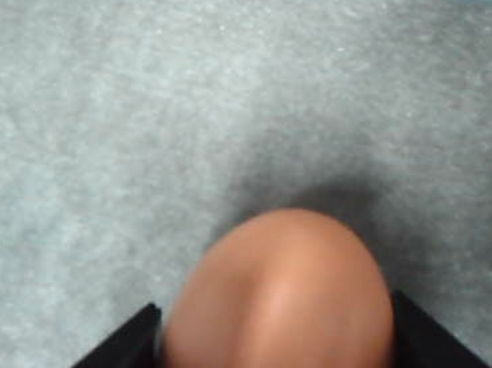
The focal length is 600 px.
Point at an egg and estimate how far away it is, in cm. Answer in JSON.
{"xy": [276, 356], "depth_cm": 8.9}
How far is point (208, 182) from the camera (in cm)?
14.2
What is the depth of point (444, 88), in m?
0.14
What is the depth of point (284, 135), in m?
0.14
